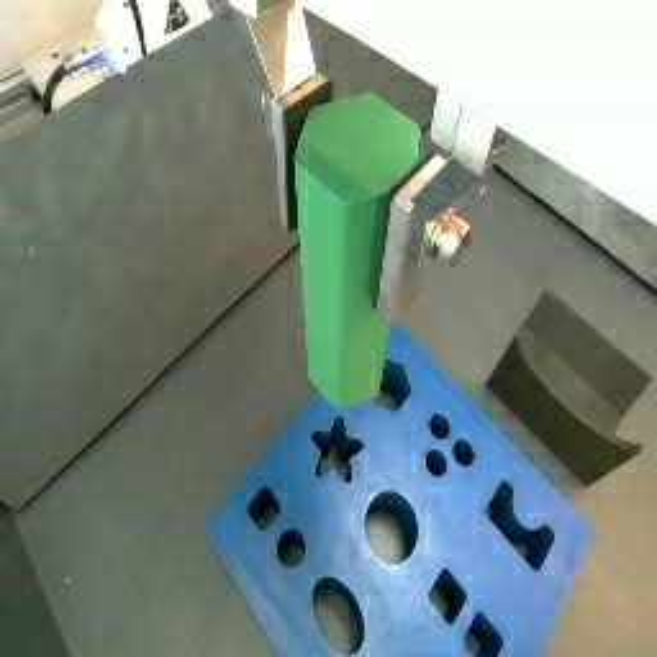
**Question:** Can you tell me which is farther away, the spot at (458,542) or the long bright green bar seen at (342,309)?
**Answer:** The spot at (458,542)

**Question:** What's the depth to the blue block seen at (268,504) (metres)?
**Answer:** 0.369 m

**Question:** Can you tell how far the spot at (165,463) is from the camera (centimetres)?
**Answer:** 39.6 cm

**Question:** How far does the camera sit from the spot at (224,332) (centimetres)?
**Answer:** 45.9 cm

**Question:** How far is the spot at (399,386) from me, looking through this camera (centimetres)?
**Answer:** 41.1 cm

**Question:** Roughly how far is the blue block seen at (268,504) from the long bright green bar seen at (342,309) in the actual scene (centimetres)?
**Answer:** 26.2 cm

